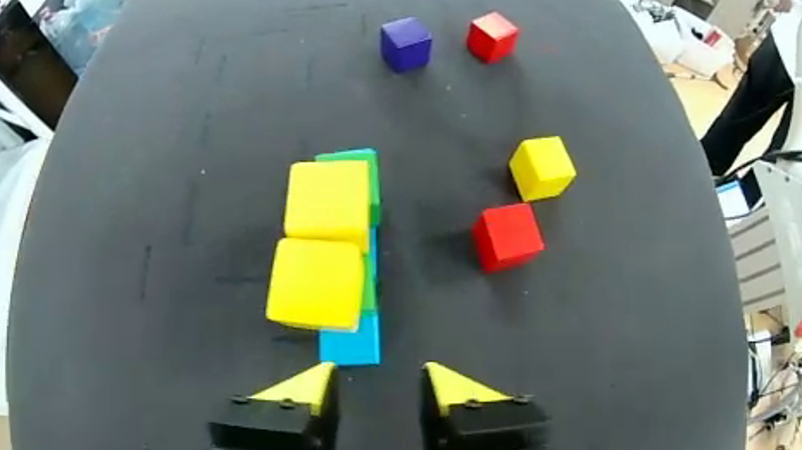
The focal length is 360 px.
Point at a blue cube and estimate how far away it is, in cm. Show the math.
Location: (356, 347)
Opposite edges: (319, 338), (378, 338)
Apparent span = 378 - 319 = 59 px
Physical span: about 3.0 cm
Depth = focal length * physical span / apparent span = 360 * 3.0 / 59 = 18.3 cm
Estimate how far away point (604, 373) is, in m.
0.20
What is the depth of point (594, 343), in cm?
20.3
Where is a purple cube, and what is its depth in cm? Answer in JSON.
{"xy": [406, 40], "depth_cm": 25.1}
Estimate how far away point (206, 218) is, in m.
0.24
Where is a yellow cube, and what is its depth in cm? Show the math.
Location: (318, 275)
Opposite edges: (270, 280), (363, 289)
Apparent span = sqrt((363 - 270)^2 + (289 - 280)^2) = 93 px
Physical span: about 3.5 cm
Depth = focal length * physical span / apparent span = 360 * 3.5 / 93 = 13.5 cm
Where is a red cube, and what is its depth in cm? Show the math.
Location: (506, 231)
Opposite edges: (497, 207), (516, 265)
Apparent span = sqrt((516 - 497)^2 + (265 - 207)^2) = 61 px
Physical span: about 3.5 cm
Depth = focal length * physical span / apparent span = 360 * 3.5 / 61 = 20.7 cm
